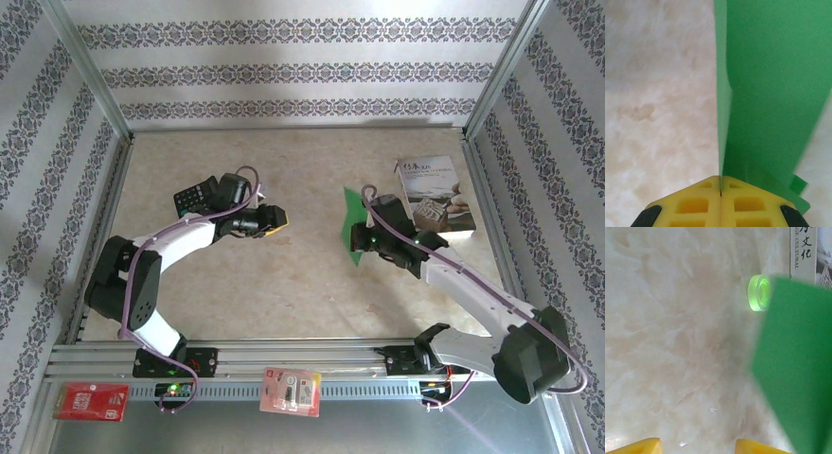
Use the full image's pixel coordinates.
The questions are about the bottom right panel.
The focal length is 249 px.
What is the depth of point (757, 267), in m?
0.319
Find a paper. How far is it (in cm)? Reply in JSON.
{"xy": [821, 364], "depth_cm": 22.0}
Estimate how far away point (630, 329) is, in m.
0.186
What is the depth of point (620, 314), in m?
0.179
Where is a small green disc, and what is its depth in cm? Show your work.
Position in the image: (759, 292)
Edges: (759, 274), (759, 311)
Span in the image = 311 - 274 = 37 px
Actual span: about 4.6 cm
Distance from the camera = focal length * actual span / span in the image = 249 * 4.6 / 37 = 31.0 cm
